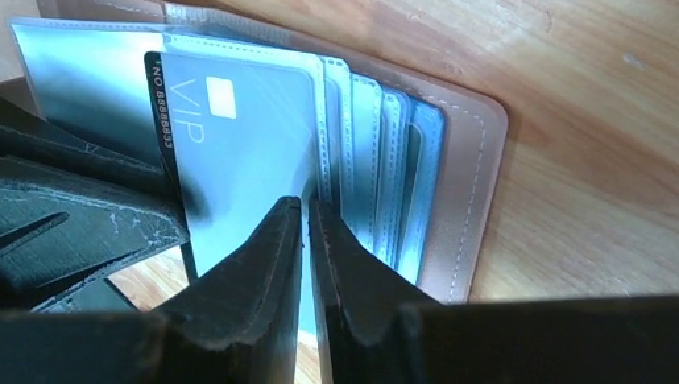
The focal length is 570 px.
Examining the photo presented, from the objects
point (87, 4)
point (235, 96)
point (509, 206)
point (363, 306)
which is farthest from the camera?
point (87, 4)

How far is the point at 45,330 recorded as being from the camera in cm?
3.3

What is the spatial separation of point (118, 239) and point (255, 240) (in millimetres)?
81

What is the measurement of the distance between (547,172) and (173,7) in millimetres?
116

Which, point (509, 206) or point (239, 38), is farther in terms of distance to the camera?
point (239, 38)

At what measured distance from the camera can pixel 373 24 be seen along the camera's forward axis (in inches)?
4.90

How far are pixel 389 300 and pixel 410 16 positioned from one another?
6.3 centimetres

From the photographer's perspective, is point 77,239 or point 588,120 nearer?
point 588,120

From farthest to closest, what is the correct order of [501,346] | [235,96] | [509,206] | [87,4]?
[87,4]
[235,96]
[509,206]
[501,346]

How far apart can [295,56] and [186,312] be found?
7.7cm

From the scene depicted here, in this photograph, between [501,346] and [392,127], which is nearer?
[501,346]

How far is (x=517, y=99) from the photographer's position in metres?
0.113

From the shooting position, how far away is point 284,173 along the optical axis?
0.507 ft

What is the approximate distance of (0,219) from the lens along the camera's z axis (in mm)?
168

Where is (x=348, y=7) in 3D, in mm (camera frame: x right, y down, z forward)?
(2, -42, 127)

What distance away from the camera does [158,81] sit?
0.518ft

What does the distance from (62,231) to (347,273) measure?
115 mm

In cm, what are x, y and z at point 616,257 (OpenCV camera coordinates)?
(5.6, 1.3, 11.8)

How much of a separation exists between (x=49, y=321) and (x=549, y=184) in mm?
105

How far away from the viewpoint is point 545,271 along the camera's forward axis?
0.434ft

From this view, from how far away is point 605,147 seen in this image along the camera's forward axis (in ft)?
0.350

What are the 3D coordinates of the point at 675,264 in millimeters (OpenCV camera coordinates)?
(63, 13, 111)

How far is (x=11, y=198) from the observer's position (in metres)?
0.163
